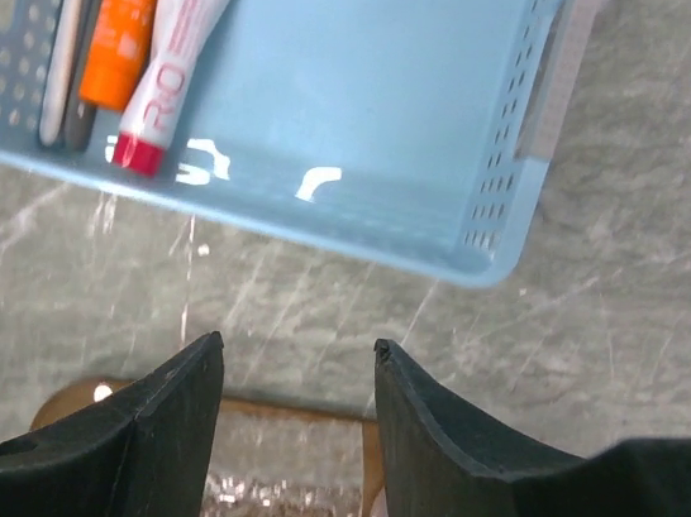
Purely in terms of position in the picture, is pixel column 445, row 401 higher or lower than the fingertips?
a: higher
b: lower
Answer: b
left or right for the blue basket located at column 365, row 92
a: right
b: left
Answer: a
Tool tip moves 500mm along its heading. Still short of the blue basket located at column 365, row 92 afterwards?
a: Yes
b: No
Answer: b
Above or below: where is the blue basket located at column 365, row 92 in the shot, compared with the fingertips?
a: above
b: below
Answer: a
